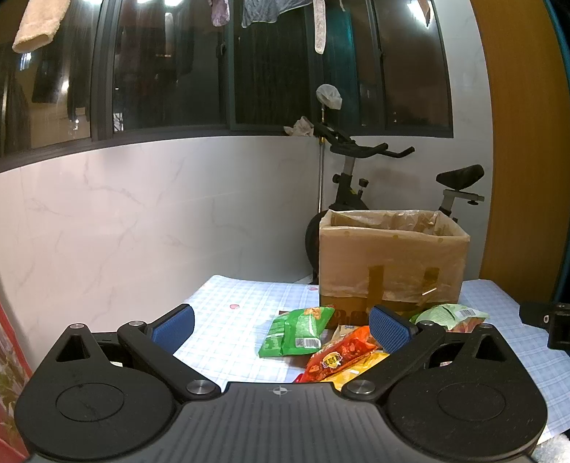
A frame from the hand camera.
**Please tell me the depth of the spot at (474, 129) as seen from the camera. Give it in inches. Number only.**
43.1

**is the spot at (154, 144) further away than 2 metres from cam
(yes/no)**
no

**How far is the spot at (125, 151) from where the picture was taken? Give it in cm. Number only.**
100.1

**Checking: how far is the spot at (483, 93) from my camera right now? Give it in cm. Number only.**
99.2

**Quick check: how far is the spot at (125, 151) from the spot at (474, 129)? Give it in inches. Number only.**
66.7

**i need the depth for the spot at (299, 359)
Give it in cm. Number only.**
46.9

